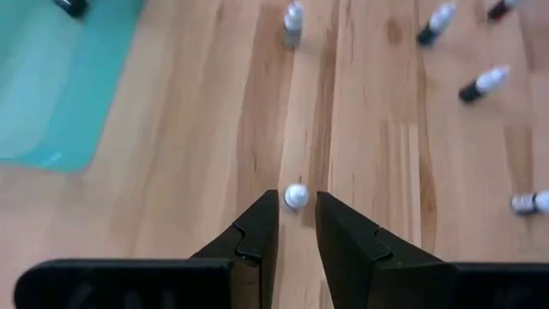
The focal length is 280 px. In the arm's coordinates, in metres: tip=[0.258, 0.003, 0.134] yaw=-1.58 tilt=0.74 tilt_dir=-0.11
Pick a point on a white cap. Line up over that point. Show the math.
White cap: at (296, 196)
Going straight down, the gripper lands at: (276, 238)
Error right in the image ~ 0.012 m
Error up in the image ~ 0.026 m
Image right, in the arm's axes = (cos(yaw), sin(yaw)) = (cos(-1.58), sin(-1.58)) = (-0.009, -1.000)
Image up, in the arm's axes = (-sin(yaw), cos(yaw)) = (1.000, -0.009)
Move = error right * image right + error up * image up = 0.012 * (-0.009, -1.000) + 0.026 * (1.000, -0.009) = (0.026, -0.012) m
Goal = tip + move = (0.258, 0.003) + (0.026, -0.012) = (0.284, -0.009) m
Distance to move = sqrt(0.026**2 + (-0.012)**2) = 0.029 m
Lined up before the move (within 0.02 m)? 0.029 >= 0.02, so no
